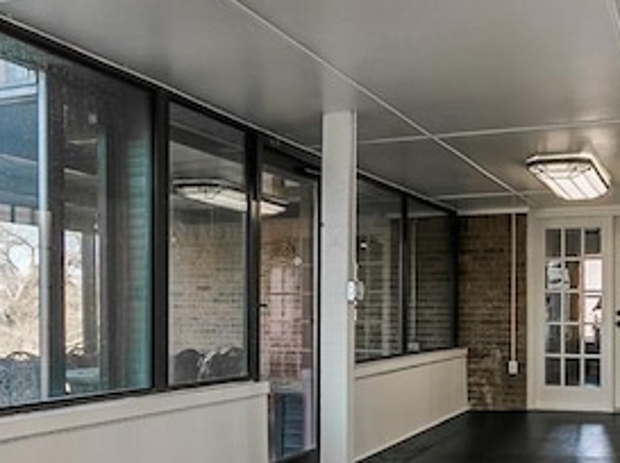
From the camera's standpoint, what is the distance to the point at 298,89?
4.12 metres

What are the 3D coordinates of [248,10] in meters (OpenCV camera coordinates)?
(-0.22, -0.86, 3.12)

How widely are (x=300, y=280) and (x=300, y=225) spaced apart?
15.9 inches

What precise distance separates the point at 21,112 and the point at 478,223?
614 centimetres

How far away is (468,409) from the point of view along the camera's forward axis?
848cm

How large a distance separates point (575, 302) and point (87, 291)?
6157mm

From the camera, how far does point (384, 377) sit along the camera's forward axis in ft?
21.2

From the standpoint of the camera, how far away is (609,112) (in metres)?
4.28

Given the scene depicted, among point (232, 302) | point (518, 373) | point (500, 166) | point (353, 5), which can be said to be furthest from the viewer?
point (518, 373)

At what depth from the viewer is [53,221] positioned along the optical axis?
3.61 meters

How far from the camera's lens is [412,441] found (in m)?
6.65

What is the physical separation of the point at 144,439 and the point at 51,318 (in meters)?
0.78

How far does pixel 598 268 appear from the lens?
8203 mm

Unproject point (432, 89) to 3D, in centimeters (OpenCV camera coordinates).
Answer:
(68, -75, 401)

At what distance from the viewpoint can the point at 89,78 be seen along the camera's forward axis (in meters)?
3.87

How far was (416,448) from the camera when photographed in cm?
629

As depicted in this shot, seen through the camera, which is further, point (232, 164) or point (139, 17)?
point (232, 164)

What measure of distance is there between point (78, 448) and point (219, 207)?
1715mm

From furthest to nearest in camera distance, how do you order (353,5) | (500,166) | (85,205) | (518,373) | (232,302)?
(518,373) → (500,166) → (232,302) → (85,205) → (353,5)

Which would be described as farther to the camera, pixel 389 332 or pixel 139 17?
pixel 389 332

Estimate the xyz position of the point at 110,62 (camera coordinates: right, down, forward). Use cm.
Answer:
(-92, -79, 386)

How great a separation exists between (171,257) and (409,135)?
1847 mm

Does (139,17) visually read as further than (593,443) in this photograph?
No
